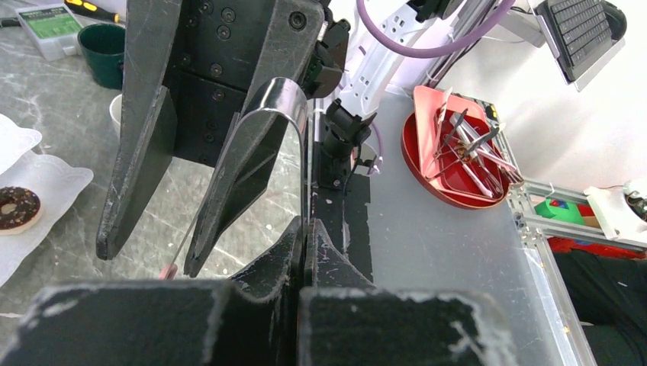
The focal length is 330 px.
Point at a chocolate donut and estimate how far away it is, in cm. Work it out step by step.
Location: (19, 200)
Edge pixels: (20, 187), (20, 232)
Size in the image = 232 - 187 = 45 px
Physical size ~ 6.5 cm
Depth = focal length * physical size / size in the image = 330 * 6.5 / 45 = 47.7 cm
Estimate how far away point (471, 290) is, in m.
0.64
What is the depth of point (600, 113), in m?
1.37
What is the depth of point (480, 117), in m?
0.88
